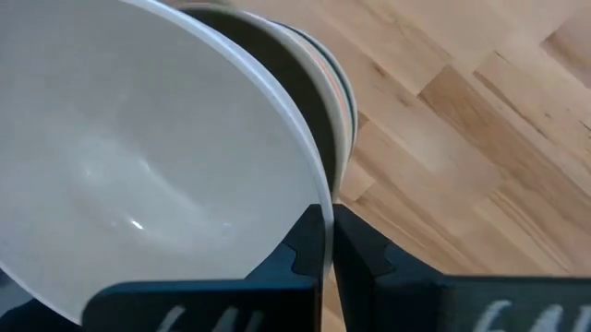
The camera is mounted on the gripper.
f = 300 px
### Depth estimate for the spot at <326, 317>, please. Report lengths in inches. Just the number.
16

### What is the distance between the camera and the spot at <299, 238>? Report lengths in inches. Just the number.
3

### how far away is the spot at <54, 200> from the camera in this shot
Report lengths in inches. Just the number.
6

### please estimate depth for the spot at <566, 217>
Report lengths in inches. Just the number.
11

